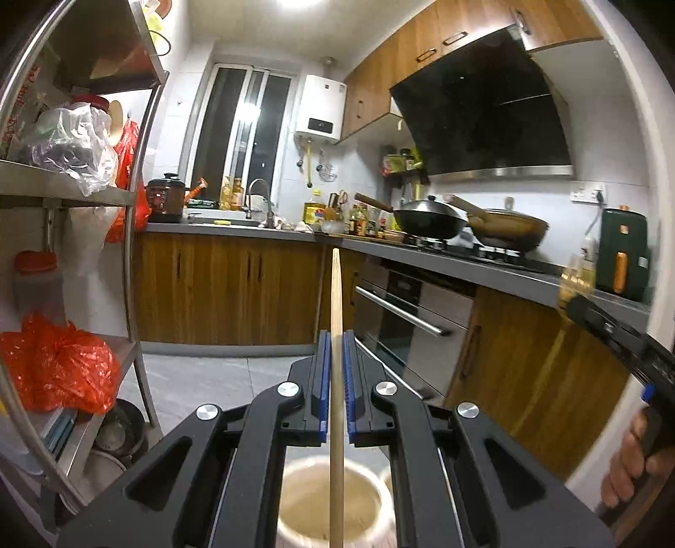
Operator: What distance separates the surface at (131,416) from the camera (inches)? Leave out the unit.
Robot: 22.6
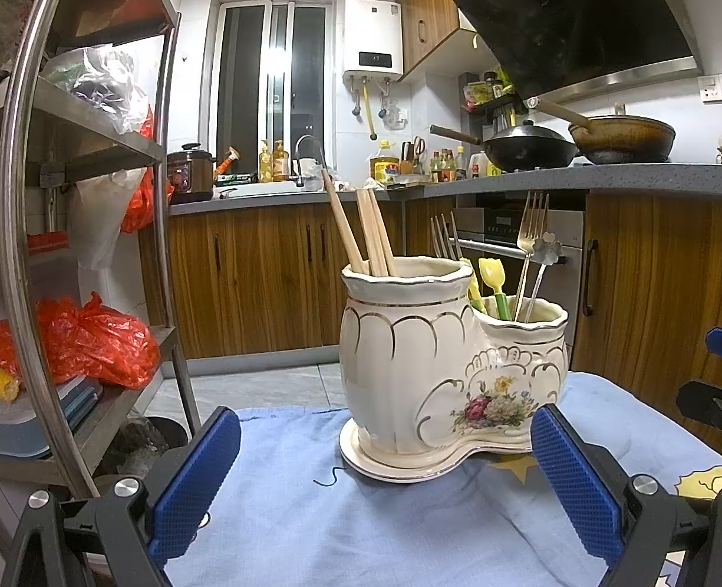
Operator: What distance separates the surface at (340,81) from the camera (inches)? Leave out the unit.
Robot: 75.4
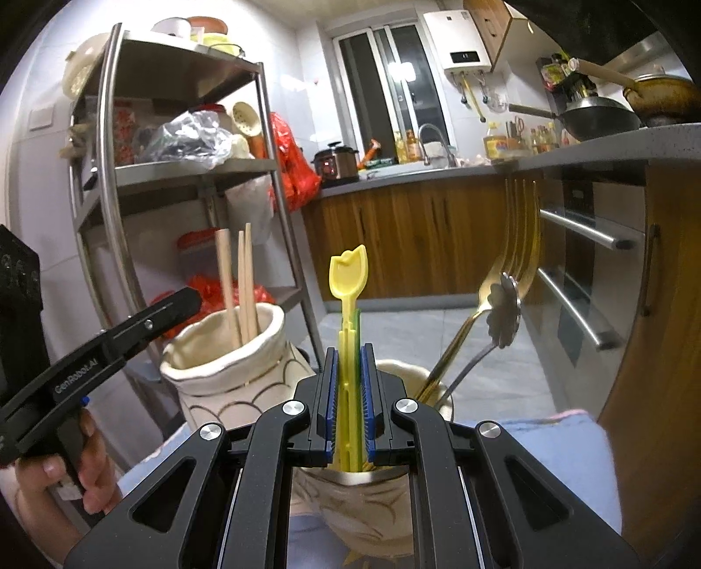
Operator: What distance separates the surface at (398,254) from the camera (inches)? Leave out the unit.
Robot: 57.9
